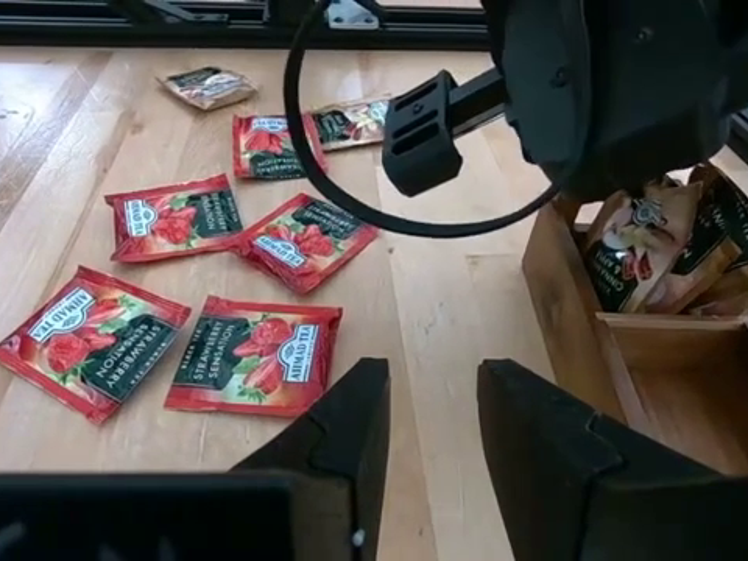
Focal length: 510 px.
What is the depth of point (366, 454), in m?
0.07
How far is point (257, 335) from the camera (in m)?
0.25
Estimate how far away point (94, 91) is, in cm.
42.6
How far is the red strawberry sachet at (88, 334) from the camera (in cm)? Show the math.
Real size ≈ 6.3 cm
Edges: (48, 392), (125, 282)
Apparent size = sqrt((125 - 48)^2 + (392 - 282)^2) = 134 px
Distance = focal length * real size / apparent size = 510 * 6.3 / 134 = 24.0 cm
